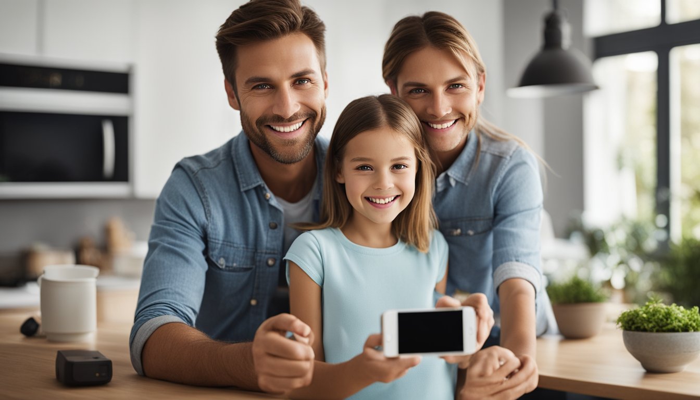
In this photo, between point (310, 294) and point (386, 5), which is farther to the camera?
point (386, 5)

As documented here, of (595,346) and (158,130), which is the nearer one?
(595,346)

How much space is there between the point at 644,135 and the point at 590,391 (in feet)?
13.7

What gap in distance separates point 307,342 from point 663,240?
438 centimetres

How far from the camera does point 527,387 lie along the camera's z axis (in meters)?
1.29

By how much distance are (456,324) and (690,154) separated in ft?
14.2

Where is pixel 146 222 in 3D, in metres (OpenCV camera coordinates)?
(-1.20, 0.13, 4.47)

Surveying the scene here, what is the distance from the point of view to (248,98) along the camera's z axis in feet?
5.49

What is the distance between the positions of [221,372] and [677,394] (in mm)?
792

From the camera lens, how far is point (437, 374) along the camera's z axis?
1472mm

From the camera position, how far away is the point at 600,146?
18.0 ft

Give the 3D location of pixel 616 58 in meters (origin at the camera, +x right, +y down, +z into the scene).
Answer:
(1.87, -0.99, 5.32)

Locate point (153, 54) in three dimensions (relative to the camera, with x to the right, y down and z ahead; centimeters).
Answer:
(-107, -79, 413)

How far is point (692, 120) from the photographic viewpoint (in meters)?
4.95

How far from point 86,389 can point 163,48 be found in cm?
313

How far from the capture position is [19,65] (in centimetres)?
370

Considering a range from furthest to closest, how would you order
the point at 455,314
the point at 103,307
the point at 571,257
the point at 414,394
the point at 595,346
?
the point at 571,257 → the point at 103,307 → the point at 595,346 → the point at 414,394 → the point at 455,314

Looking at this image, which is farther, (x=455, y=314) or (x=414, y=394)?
(x=414, y=394)

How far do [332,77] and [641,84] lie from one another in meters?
2.15

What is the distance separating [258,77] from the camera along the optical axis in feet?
5.39

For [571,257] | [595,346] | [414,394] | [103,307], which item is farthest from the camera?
[571,257]

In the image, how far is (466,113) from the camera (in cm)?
171

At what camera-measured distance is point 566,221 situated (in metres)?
5.45
